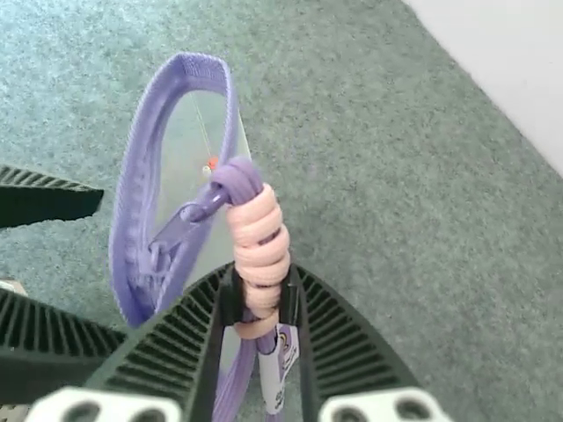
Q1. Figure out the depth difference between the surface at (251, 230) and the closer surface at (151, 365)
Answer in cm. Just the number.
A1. 2.3

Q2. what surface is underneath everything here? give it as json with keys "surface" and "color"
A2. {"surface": "carpet-like floor", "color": "grayish green"}

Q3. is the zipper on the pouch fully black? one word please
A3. no

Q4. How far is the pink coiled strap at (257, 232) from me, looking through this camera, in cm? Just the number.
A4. 10.9

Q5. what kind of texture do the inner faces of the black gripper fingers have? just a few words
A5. ridged, with parallel grooves

